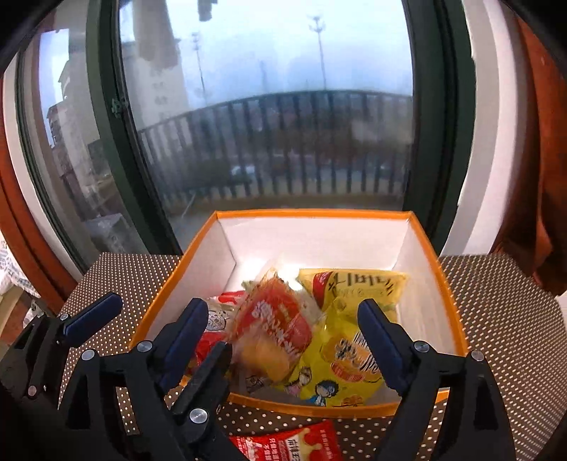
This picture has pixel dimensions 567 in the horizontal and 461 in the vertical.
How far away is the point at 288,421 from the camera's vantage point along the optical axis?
7.33 inches

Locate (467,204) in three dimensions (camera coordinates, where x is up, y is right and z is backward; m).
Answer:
(0.088, 0.413, -0.351)

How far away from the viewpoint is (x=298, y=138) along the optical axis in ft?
1.46

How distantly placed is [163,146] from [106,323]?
0.53m

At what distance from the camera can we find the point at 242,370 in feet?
0.55

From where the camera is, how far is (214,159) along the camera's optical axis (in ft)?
1.64

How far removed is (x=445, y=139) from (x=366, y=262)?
0.35 meters

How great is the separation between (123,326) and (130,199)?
0.38 meters

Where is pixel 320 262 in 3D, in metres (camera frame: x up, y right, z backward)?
(-0.031, 0.062, -0.349)

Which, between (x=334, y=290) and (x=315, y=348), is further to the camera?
(x=334, y=290)

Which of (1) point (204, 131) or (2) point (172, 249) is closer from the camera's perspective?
(1) point (204, 131)

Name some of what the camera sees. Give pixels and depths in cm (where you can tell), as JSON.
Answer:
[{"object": "dark-framed window", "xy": [106, 149]}, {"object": "rust-coloured curtain", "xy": [532, 177]}, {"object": "red packet", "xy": [294, 443]}, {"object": "orange box", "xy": [312, 213], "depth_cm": 29.7}, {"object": "red label", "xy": [273, 333], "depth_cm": 18.7}]

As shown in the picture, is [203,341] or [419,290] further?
[419,290]

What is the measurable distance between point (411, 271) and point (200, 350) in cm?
27.2

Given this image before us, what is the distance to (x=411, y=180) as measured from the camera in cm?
44.2

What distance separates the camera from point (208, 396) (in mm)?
70

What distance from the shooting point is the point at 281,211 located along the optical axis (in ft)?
1.00

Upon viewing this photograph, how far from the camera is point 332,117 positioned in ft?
1.31
